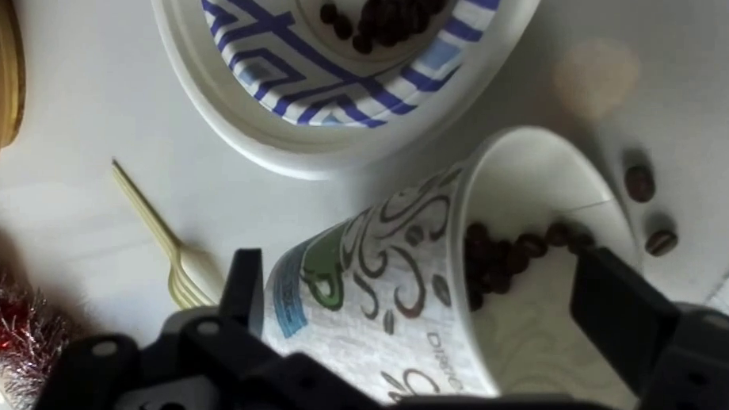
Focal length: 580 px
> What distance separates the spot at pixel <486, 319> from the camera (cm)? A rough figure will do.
23
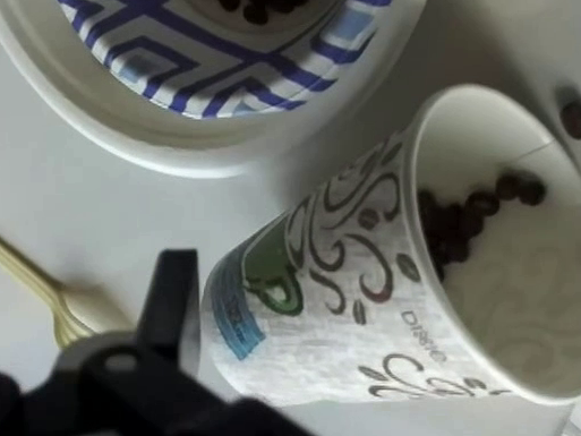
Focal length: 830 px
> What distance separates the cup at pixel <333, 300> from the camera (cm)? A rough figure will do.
23
